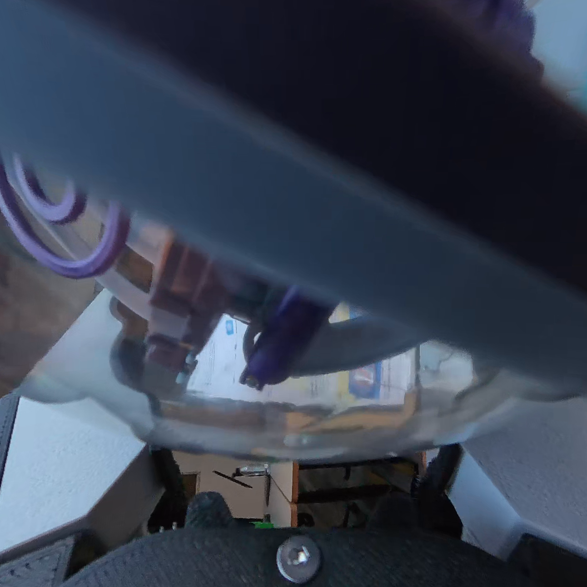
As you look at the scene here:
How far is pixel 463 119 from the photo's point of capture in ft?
0.103

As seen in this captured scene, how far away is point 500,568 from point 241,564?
35 mm

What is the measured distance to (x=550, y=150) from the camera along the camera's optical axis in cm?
3.4

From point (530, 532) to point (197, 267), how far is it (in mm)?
63

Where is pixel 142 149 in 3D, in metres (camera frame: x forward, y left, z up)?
(0.030, 0.012, 0.011)

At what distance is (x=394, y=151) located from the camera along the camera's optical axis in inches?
1.13

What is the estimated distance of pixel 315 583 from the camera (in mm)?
47

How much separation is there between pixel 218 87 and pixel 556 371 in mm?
42

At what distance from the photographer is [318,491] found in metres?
2.119

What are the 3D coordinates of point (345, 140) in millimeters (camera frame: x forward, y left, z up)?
(29, -4, 12)

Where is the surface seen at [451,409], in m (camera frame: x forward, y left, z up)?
(0.052, -0.024, -0.017)

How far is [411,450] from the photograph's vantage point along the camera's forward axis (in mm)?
59

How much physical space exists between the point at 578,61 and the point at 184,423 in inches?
3.16

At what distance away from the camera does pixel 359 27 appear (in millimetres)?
27

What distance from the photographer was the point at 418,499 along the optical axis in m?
0.074

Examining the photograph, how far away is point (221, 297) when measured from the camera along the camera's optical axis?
0.150 ft
